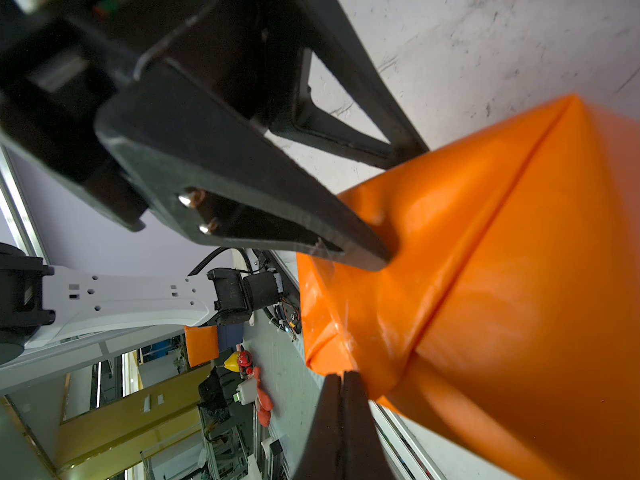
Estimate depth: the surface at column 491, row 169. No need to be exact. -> 55mm
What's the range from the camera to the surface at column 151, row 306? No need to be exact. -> 351mm
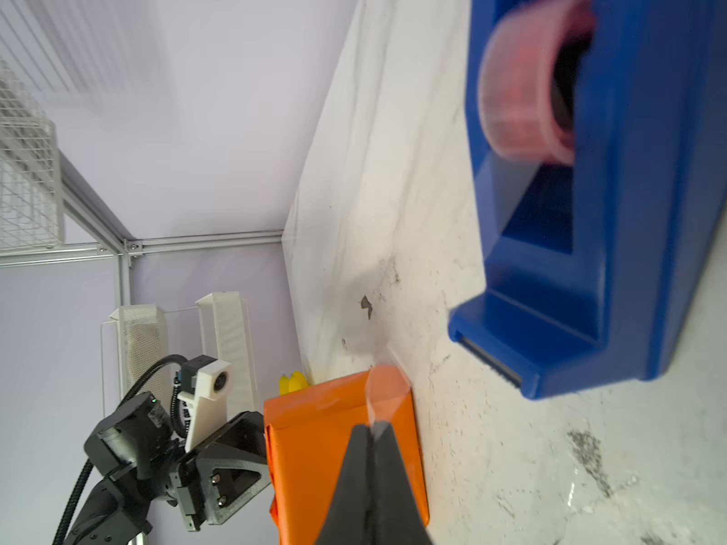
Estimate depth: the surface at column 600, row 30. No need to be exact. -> 66mm
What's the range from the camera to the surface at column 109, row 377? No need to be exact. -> 696mm
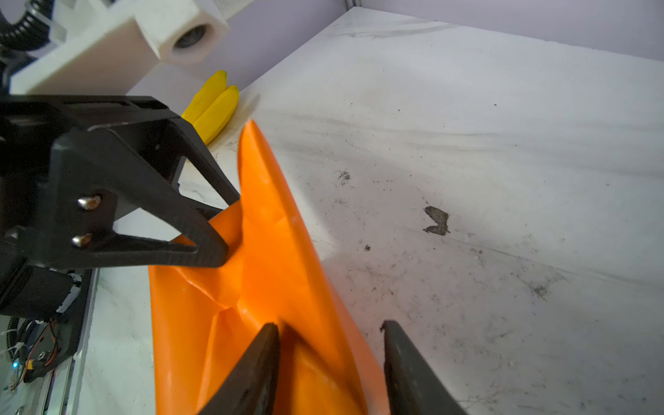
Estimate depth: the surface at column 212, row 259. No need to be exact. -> 126mm
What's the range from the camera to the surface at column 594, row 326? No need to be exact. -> 157mm
